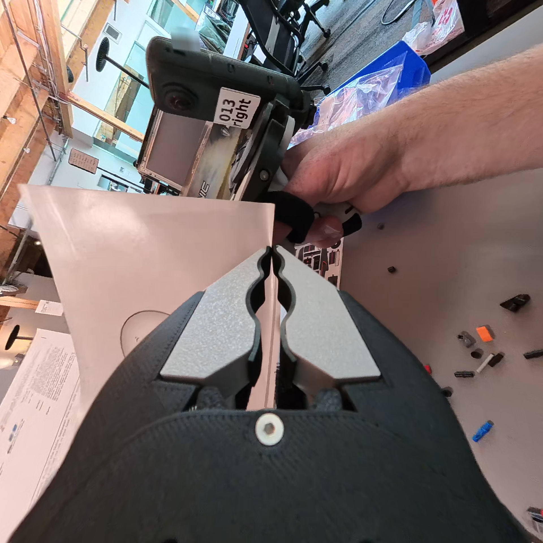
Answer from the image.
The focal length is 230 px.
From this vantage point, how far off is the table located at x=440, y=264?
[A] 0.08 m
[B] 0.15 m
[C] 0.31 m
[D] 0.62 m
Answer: C
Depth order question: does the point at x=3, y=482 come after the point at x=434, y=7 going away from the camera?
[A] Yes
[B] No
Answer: B
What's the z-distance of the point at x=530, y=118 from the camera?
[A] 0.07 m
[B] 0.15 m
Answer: B
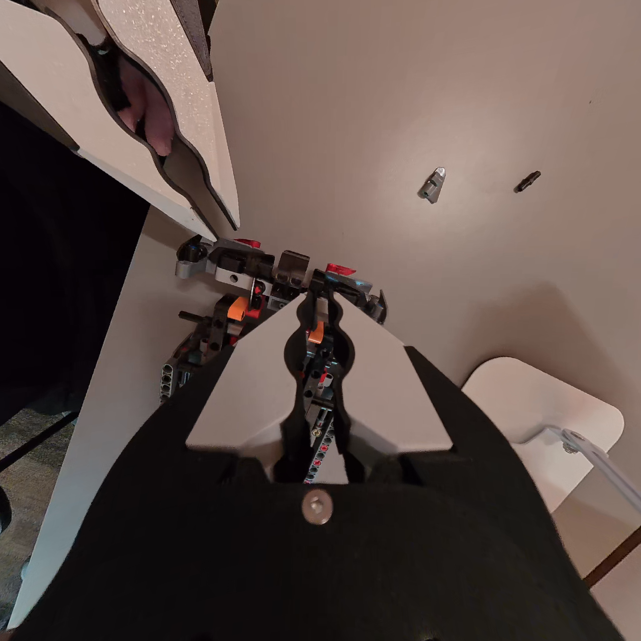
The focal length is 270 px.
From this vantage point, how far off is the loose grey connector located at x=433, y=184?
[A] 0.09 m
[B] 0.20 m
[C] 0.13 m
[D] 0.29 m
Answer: B
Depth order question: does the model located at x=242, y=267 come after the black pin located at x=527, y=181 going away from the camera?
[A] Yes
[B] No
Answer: B
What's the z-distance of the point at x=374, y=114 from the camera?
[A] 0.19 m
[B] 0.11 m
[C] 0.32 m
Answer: A
